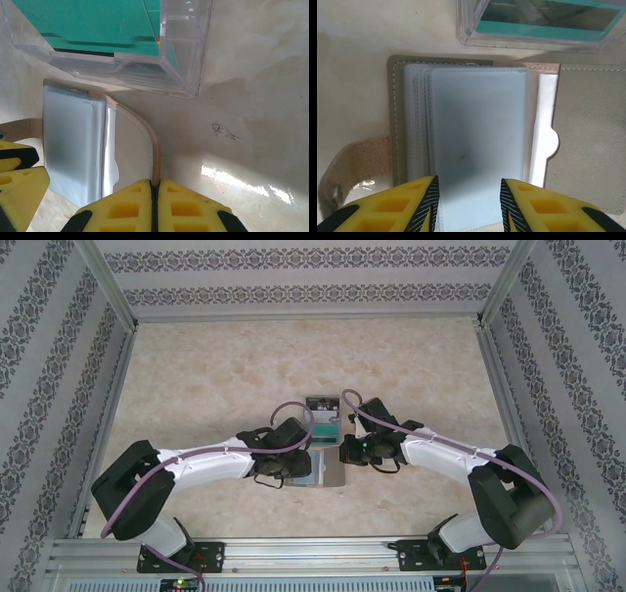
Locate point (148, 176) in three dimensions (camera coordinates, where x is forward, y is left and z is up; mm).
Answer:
(121, 4, -37)

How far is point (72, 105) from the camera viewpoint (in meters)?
0.15

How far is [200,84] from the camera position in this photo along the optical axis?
0.355 feet

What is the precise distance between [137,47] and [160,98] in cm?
4.0

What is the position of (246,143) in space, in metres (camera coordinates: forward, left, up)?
(0.102, -0.050, -0.014)

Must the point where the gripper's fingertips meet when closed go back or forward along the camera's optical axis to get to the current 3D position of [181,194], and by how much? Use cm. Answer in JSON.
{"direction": "back", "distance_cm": 1.9}

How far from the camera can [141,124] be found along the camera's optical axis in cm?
12.4

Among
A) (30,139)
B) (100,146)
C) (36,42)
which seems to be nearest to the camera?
(100,146)

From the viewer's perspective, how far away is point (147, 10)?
0.07 metres

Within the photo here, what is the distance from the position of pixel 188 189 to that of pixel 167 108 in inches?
2.22

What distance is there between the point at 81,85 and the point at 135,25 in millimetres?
92

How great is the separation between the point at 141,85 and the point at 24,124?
0.468ft

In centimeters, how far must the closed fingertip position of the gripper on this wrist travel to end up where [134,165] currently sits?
4.1

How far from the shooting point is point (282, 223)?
10.1 cm

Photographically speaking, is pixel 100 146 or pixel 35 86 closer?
pixel 100 146

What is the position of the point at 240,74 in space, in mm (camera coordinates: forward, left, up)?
(97, -44, 23)

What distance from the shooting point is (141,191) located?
78mm

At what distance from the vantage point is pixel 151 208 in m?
0.07

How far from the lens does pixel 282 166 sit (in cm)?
9.6

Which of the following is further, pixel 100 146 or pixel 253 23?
pixel 100 146

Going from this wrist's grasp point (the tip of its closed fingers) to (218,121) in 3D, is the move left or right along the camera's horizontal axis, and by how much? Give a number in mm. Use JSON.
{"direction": "right", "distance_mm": 36}

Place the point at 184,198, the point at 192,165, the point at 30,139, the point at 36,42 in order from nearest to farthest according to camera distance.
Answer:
1. the point at 184,198
2. the point at 192,165
3. the point at 36,42
4. the point at 30,139

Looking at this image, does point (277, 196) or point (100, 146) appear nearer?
point (277, 196)

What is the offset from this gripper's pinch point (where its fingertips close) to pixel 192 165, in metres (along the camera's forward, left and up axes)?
(0.027, -0.024, 0.005)

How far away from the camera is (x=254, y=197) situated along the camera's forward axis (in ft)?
0.34

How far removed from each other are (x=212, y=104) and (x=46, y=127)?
145 mm

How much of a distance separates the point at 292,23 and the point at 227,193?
93 millimetres
